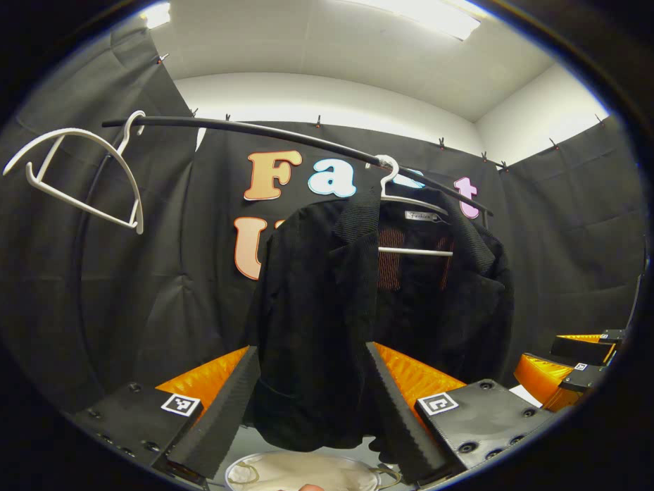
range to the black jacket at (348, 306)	12.9in
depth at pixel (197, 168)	39.8in
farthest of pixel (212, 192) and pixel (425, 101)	Pixel (425, 101)
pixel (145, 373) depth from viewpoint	22.0in
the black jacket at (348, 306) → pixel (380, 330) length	3.1in
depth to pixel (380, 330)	13.3in
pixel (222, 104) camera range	50.8in
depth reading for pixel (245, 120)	47.8in
